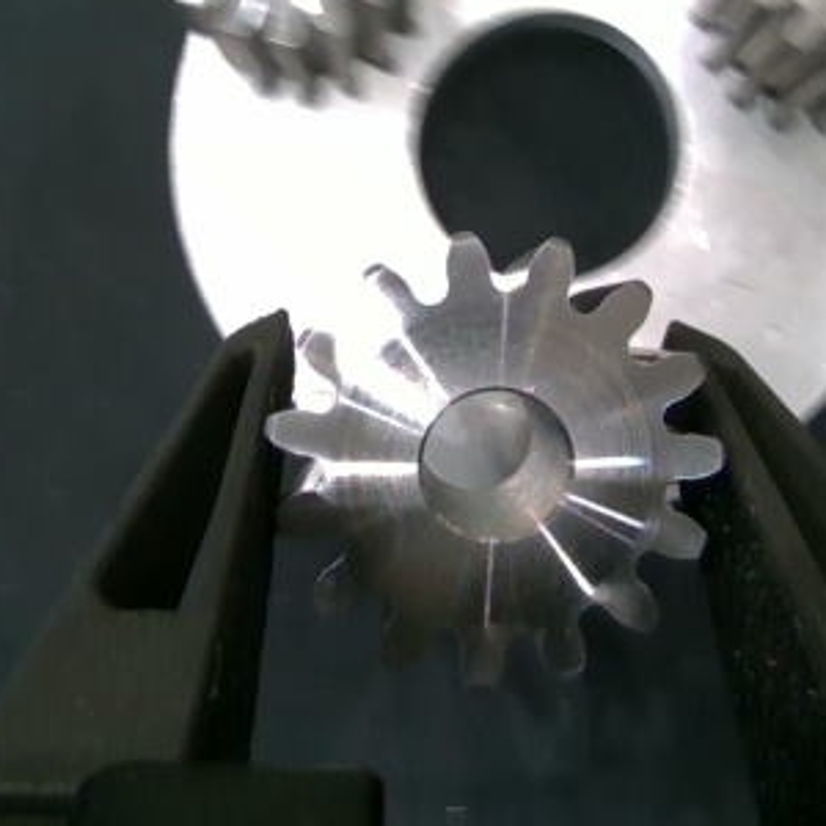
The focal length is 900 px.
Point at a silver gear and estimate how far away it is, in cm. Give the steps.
Position in the image: (541, 455)
Opposite edges: (382, 267), (586, 607)
Apparent size = sqrt((586 - 382)**2 + (607 - 267)**2) = 397 px
True size ~ 4.3 cm
Depth = focal length * true size / apparent size = 900 * 4.3 / 397 = 9.7 cm
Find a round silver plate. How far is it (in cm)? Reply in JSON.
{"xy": [772, 251], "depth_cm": 16.5}
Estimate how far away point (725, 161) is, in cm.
16.7
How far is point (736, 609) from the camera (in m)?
0.09
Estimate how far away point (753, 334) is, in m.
0.16
